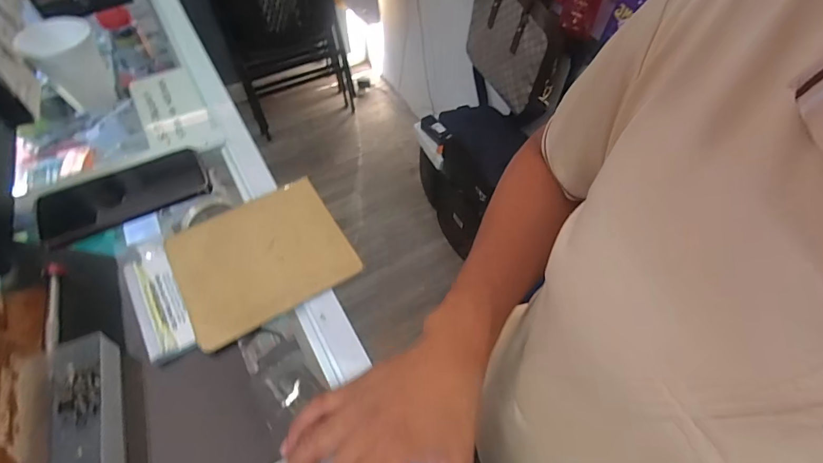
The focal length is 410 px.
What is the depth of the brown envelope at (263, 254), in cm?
40.0
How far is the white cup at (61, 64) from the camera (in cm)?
49.9
